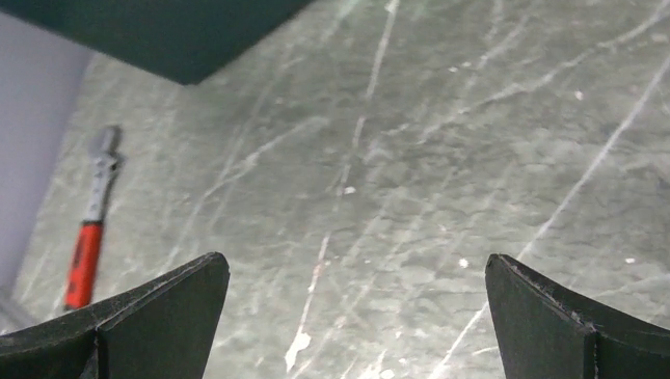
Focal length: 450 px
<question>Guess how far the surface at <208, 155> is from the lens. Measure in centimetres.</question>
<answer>approximately 47.9 cm</answer>
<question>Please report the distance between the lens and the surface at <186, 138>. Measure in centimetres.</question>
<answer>approximately 50.8 cm</answer>
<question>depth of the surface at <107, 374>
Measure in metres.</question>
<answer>approximately 0.087 m</answer>
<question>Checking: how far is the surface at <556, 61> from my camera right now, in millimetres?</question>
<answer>approximately 291 mm</answer>
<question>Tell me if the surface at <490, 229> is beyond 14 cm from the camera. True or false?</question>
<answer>true</answer>
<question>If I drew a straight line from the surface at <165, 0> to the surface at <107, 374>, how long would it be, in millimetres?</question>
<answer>approximately 385 mm</answer>
